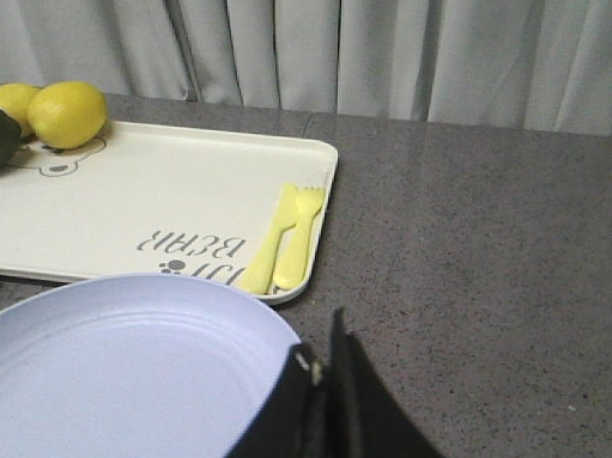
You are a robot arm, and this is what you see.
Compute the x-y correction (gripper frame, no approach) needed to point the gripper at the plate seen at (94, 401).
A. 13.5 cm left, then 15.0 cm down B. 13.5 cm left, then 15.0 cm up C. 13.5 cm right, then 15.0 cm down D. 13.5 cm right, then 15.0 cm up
A
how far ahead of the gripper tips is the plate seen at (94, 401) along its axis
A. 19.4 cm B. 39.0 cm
A
